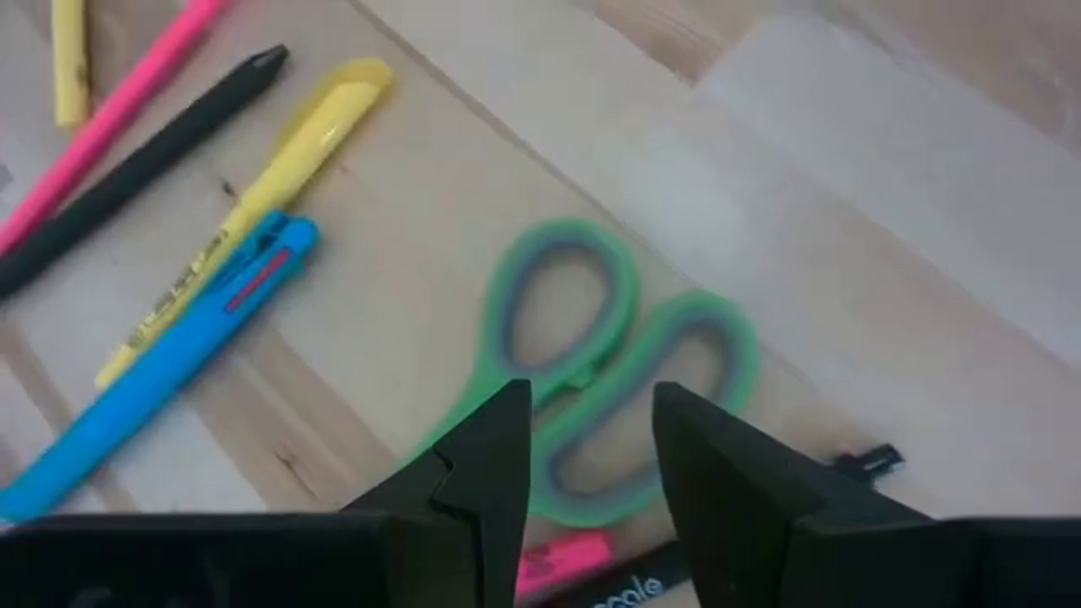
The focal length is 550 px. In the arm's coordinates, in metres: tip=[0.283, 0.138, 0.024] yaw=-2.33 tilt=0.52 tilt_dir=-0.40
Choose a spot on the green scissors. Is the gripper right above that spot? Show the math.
Green scissors: pixel (590, 397)
Spot straight below the gripper: (609, 395)
Gap right in the picture ≈ -0.004 m
Gap up in the picture ≈ -0.001 m
Picture right, in the arm's axes = (cos(yaw), sin(yaw)) = (cos(-2.33), sin(-2.33)) = (-0.688, -0.725)
Picture up, in the arm's axes = (-sin(yaw), cos(yaw)) = (0.725, -0.688)
Move = gap right · picture right + gap up · picture up = -0.004 · (-0.688, -0.725) + (-0.001) · (0.725, -0.688) = (0.002, 0.004) m
Target = tip + move = (0.283, 0.138) + (0.002, 0.004) = (0.285, 0.142) m
Length of the move = √(0.002² + 0.004²) = 0.004 m
Lined up (within 0.02 m)? 0.004 < 0.02, so yes
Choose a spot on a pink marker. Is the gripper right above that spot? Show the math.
Pink marker: pixel (566, 563)
Spot straight below the gripper: (609, 395)
Gap right in the picture ≈ -0.010 m
Gap up in the picture ≈ -0.043 m
Picture right, in the arm's axes = (cos(yaw), sin(yaw)) = (cos(-2.33), sin(-2.33)) = (-0.688, -0.725)
Picture up, in the arm's axes = (-sin(yaw), cos(yaw)) = (0.725, -0.688)
Move = gap right · picture right + gap up · picture up = -0.010 · (-0.688, -0.725) + (-0.043) · (0.725, -0.688) = (-0.024, 0.037) m
Target = tip + move = (0.283, 0.138) + (-0.024, 0.037) = (0.259, 0.175) m
Length of the move = √((-0.024)² + 0.037²) = 0.044 m
Lined up (within 0.02 m)? 0.044 ≥ 0.02, so no
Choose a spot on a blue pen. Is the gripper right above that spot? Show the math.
Blue pen: pixel (152, 380)
Spot straight below the gripper: (609, 395)
Gap right in the picture ≈ -0.139 m
Gap up in the picture ≈ 0.002 m
Picture right, in the arm's axes = (cos(yaw), sin(yaw)) = (cos(-2.33), sin(-2.33)) = (-0.688, -0.725)
Picture up, in the arm's axes = (-sin(yaw), cos(yaw)) = (0.725, -0.688)
Move = gap right · picture right + gap up · picture up = -0.139 · (-0.688, -0.725) + 0.002 · (0.725, -0.688) = (0.097, 0.099) m
Target = tip + move = (0.283, 0.138) + (0.097, 0.099) = (0.380, 0.237) m
Length of the move = √(0.097² + 0.099²) = 0.139 m
Lined up (within 0.02 m)? 0.139 ≥ 0.02, so no
